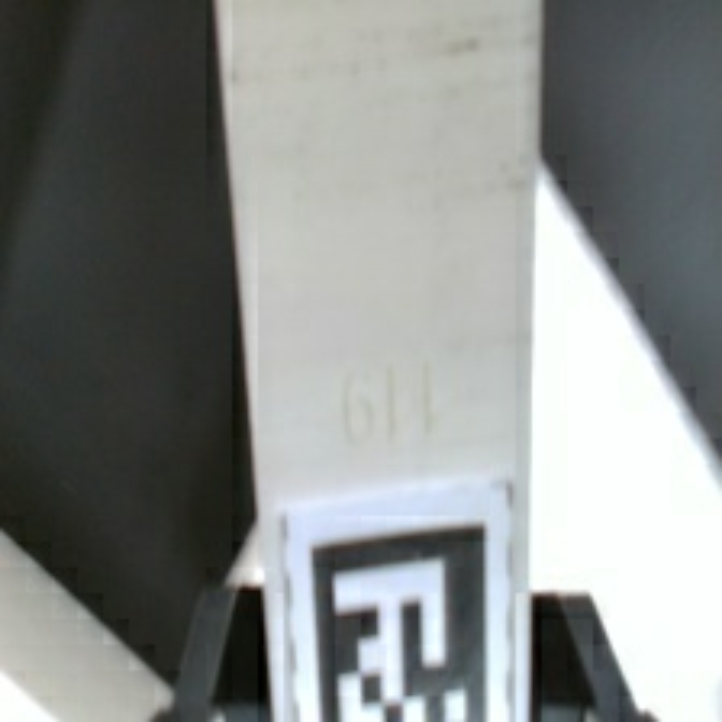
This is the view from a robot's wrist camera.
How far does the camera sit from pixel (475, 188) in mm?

59 mm

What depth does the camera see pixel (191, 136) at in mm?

162 mm

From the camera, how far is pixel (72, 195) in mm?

166 mm

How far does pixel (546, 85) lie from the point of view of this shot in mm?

158 mm

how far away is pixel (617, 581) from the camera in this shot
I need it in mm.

192 mm

